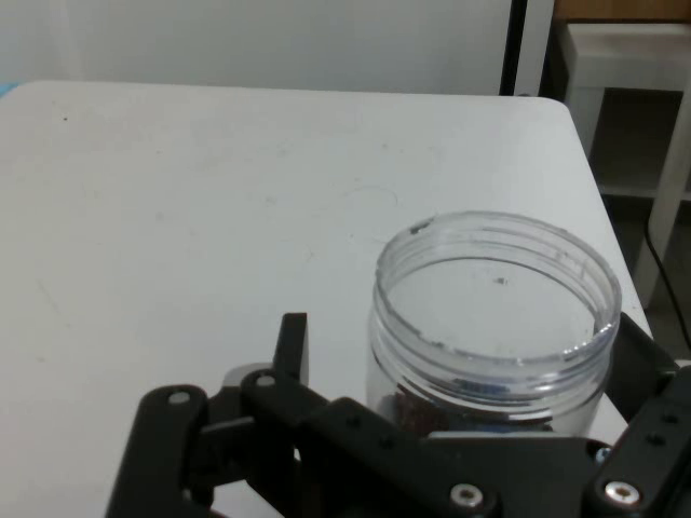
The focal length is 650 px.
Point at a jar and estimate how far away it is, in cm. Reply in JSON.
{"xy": [447, 355], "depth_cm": 14.5}
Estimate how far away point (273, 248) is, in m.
0.48
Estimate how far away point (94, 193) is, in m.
0.55
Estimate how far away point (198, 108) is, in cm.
67.9
